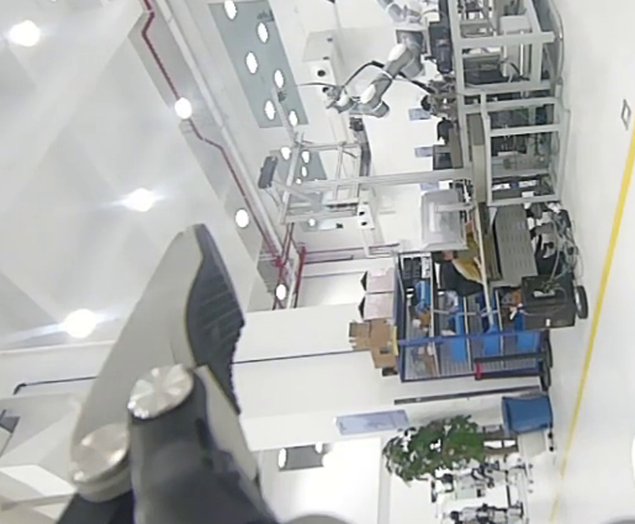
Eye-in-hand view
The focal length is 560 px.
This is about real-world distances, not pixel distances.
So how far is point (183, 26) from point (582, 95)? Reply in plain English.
Estimated: 16.5 feet.
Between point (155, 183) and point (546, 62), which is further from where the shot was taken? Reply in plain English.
That's point (155, 183).
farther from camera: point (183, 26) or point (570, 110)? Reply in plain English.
Point (183, 26) is further away.
